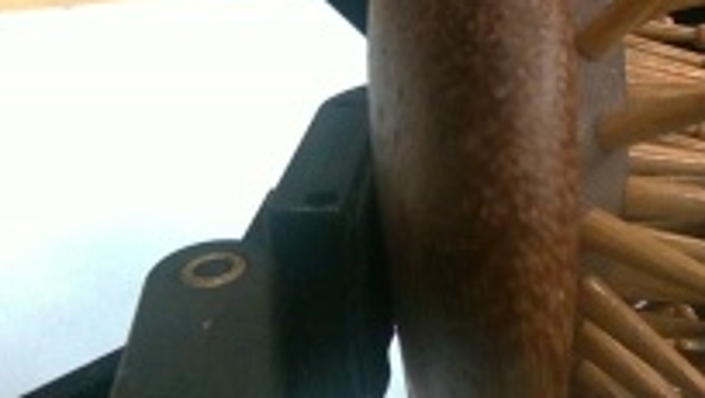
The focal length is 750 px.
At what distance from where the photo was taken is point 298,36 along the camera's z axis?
518 millimetres

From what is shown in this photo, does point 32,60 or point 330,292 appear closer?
point 330,292

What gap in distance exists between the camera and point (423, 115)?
6.8 cm

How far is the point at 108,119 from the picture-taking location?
0.39m

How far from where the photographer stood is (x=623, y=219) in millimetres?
81

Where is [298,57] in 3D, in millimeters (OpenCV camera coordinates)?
(-34, -94, 501)

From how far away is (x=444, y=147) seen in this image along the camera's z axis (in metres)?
0.07

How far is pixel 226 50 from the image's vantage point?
1.553ft

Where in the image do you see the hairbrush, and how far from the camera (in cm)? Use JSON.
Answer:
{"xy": [482, 157], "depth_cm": 6.4}

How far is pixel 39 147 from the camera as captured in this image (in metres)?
0.36

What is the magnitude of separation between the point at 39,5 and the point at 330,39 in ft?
0.59

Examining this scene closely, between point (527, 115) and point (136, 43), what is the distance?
40.9cm

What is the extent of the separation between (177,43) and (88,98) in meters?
0.08

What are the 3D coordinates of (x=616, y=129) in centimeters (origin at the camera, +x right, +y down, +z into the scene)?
(2.9, -0.7, 7.8)

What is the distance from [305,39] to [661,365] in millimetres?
468

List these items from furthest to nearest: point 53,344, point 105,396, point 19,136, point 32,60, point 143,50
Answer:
point 143,50 → point 32,60 → point 19,136 → point 53,344 → point 105,396

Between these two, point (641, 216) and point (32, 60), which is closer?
point (641, 216)

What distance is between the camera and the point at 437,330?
7.1cm
